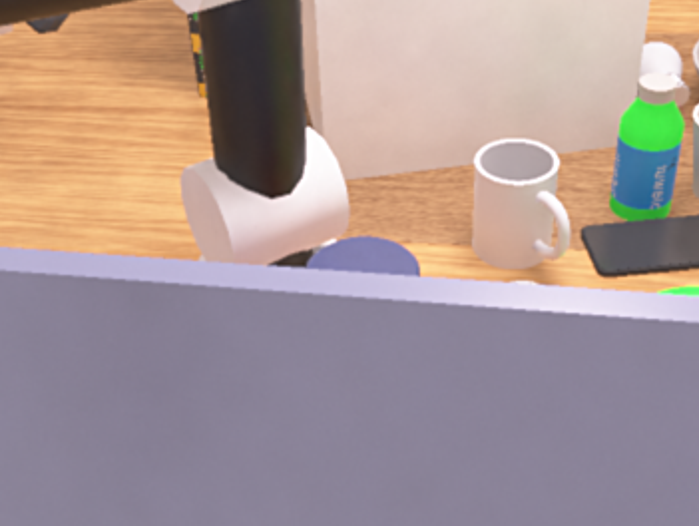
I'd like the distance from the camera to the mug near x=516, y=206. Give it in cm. 91.0 cm
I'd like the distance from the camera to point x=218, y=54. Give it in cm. 76.2 cm
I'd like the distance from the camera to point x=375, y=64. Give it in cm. 100.1 cm
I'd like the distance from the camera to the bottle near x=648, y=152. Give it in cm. 95.0 cm
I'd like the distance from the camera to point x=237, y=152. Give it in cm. 81.1 cm
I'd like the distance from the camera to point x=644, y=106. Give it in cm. 94.1 cm
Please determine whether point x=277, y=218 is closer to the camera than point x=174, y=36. yes
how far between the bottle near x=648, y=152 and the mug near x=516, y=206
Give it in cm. 13.2 cm
